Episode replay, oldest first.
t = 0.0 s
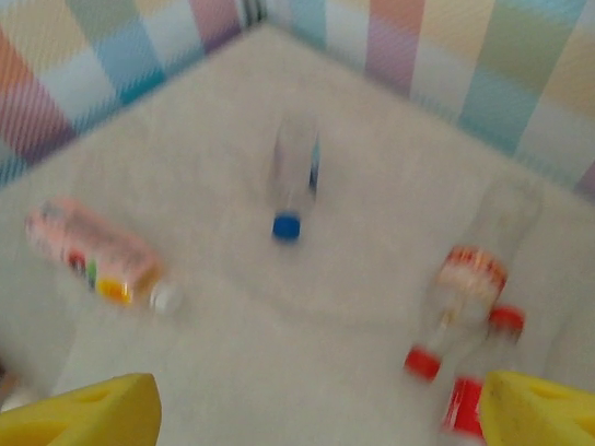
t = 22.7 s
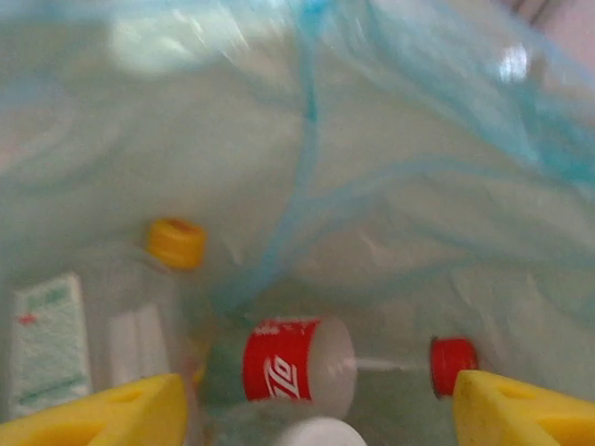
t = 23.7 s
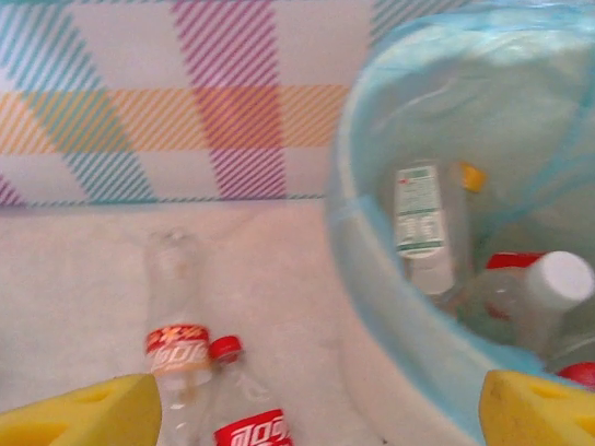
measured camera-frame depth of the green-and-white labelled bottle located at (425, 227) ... 28.5 centimeters
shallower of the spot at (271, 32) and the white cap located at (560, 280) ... The white cap located at (560, 280)
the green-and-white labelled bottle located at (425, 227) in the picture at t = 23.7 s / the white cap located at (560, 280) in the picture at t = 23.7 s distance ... 8.5 centimeters
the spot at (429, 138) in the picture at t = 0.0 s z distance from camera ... 57.5 centimeters
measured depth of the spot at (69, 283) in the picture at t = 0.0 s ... 50.5 centimeters
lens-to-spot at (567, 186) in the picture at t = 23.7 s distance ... 33.6 centimeters
